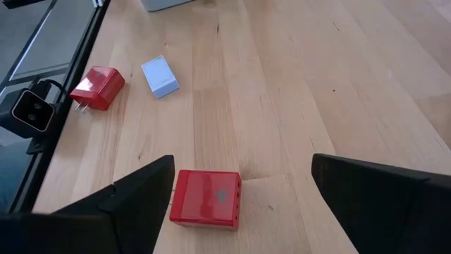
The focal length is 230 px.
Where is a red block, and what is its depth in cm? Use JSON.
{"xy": [204, 199], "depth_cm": 19.2}
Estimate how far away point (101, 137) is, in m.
0.289
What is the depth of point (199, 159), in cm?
24.4
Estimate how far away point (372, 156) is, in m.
0.212
